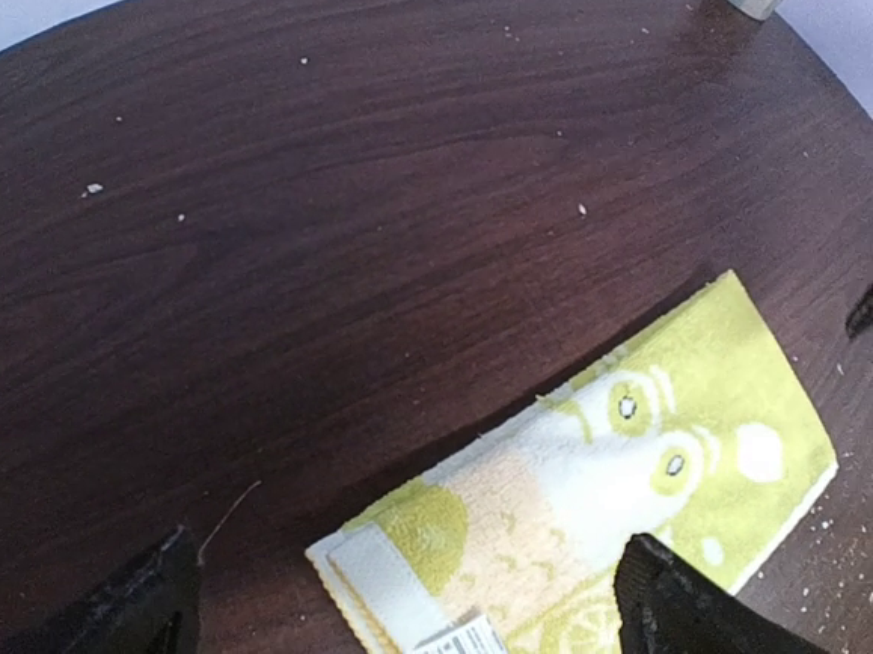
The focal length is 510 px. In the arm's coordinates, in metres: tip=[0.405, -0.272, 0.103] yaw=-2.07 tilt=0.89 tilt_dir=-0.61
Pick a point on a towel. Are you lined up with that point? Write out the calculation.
Towel: pixel (689, 439)
Going straight down, the gripper lands at: (378, 557)
Offset right in the image ~ 0.137 m
Offset up in the image ~ 0.042 m
Image right, in the arm's axes = (cos(yaw), sin(yaw)) = (cos(-2.07), sin(-2.07)) = (-0.479, -0.878)
Image up, in the arm's axes = (-sin(yaw), cos(yaw)) = (0.878, -0.479)
Move = offset right * image right + offset up * image up = 0.137 * (-0.479, -0.878) + 0.042 * (0.878, -0.479) = (-0.029, -0.140) m
New position = tip + move = (0.405, -0.272) + (-0.029, -0.140) = (0.376, -0.412) m
Length of the move = sqrt((-0.029)**2 + (-0.140)**2) = 0.143 m
Lined up (within 0.02 m)? 0.143 >= 0.02, so no
